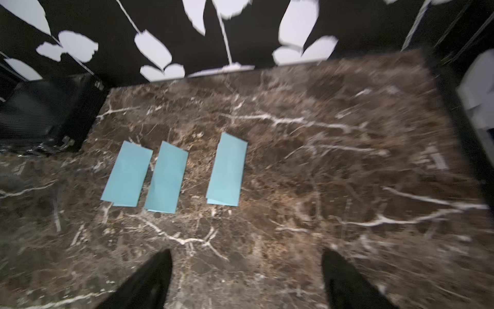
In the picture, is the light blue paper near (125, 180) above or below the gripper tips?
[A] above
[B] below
A
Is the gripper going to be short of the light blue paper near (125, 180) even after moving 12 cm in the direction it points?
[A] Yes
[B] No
A
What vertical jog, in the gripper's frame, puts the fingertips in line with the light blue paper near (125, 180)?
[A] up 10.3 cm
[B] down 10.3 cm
B
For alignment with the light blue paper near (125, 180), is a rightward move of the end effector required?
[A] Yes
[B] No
B
